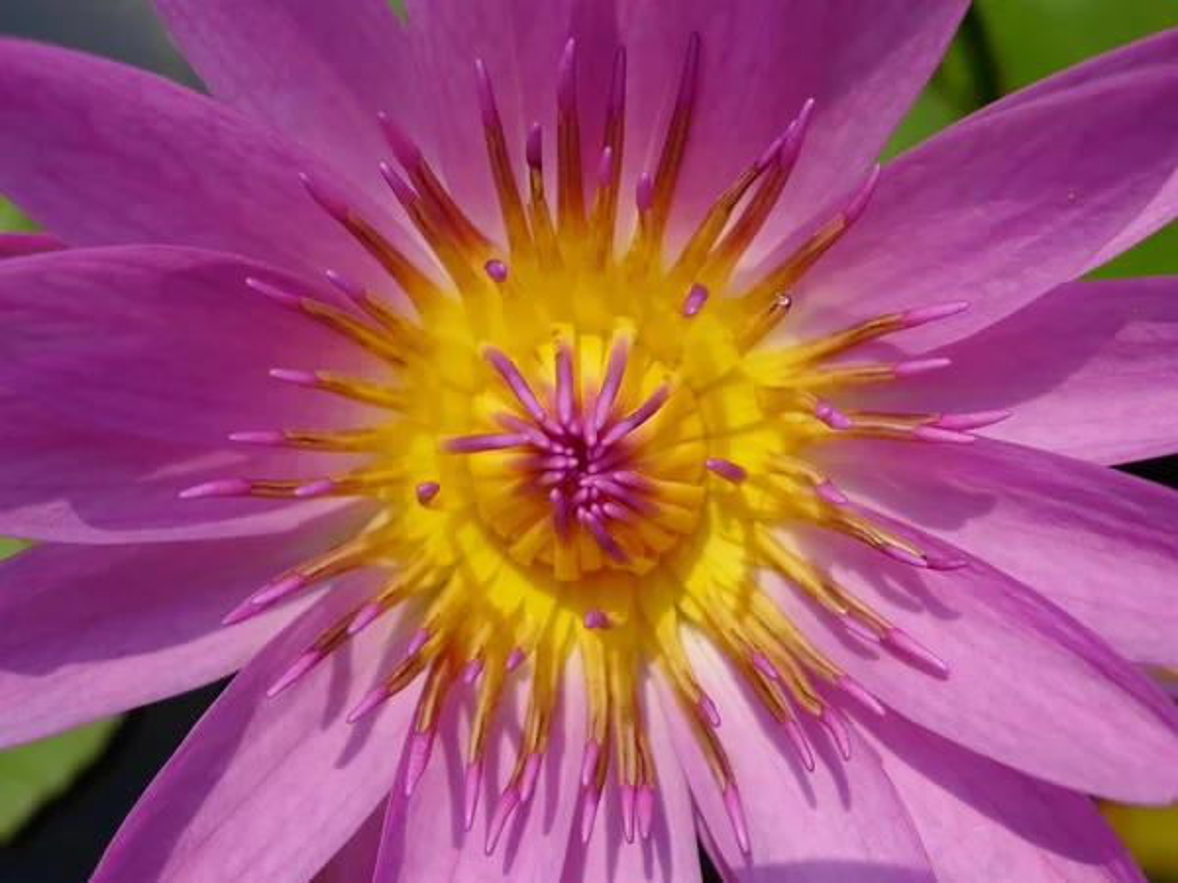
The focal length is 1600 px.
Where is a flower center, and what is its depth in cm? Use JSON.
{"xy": [595, 456], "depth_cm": 11.7}
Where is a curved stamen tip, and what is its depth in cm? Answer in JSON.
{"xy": [970, 420], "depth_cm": 11.2}
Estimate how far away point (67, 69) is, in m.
0.102
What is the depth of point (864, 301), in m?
0.120
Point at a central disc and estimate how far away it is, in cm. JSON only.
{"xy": [586, 454], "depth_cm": 11.8}
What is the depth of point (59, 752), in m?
0.146
